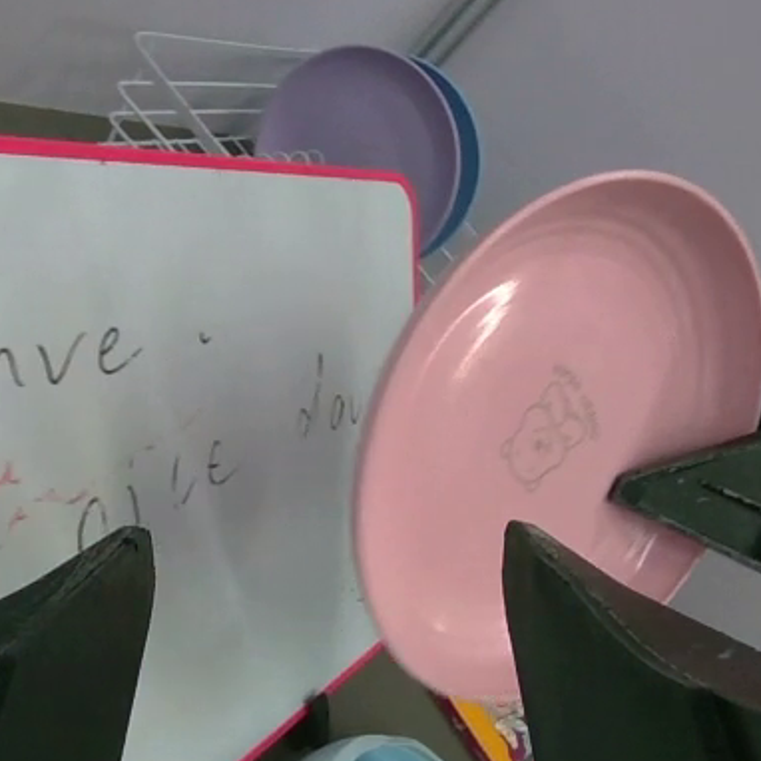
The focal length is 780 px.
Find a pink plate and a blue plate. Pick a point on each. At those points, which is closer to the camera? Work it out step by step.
Pink plate: pixel (590, 349), depth ≈ 30.5 cm
Blue plate: pixel (471, 142), depth ≈ 69.0 cm
Comparison: 30.5 < 69.0
Closer to the camera: pink plate
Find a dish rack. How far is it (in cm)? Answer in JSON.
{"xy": [178, 86], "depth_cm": 68.9}
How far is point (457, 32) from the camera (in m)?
0.841
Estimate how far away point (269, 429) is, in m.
0.391
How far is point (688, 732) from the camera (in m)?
0.069
